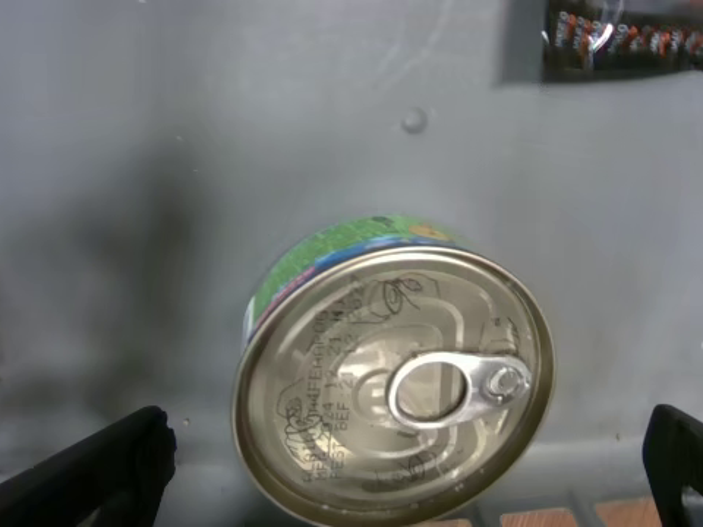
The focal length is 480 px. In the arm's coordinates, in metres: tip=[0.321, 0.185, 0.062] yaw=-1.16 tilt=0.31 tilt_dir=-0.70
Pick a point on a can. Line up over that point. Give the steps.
Can: at (397, 374)
Spot straight below the gripper: (389, 395)
Offset right in the image ≈ 0.002 m
Offset up in the image ≈ 0.006 m
Image right, in the arm's axes = (cos(yaw), sin(yaw)) = (cos(-1.16), sin(-1.16)) = (0.399, -0.917)
Image up, in the arm's axes = (-sin(yaw), cos(yaw)) = (0.917, 0.399)
Move = offset right × image right + offset up × image up = 0.002 × (0.399, -0.917) + 0.006 × (0.917, 0.399) = (0.006, 0.001) m
New position = tip + move = (0.321, 0.185) + (0.006, 0.001) = (0.327, 0.186) m
Length of the move = √(0.006² + 0.001²) = 0.006 m
Lined up to begin with (within 0.02 m)? 0.006 < 0.02, so yes
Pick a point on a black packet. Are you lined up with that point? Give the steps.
Black packet: at (605, 44)
Spot straight below the gripper: (389, 395)
Offset right in the image ≈ 0.060 m
Offset up in the image ≈ 0.078 m
Image right, in the arm's axes = (cos(yaw), sin(yaw)) = (cos(-1.16), sin(-1.16)) = (0.399, -0.917)
Image up, in the arm's axes = (-sin(yaw), cos(yaw)) = (0.917, 0.399)
Move = offset right × image right + offset up × image up = 0.060 × (0.399, -0.917) + 0.078 × (0.917, 0.399) = (0.095, -0.024) m
New position = tip + move = (0.321, 0.185) + (0.095, -0.024) = (0.416, 0.161) m
Length of the move = √(0.095² + (-0.024)²) = 0.098 m
Lined up (within 0.02 m)? 0.098 ≥ 0.02, so no
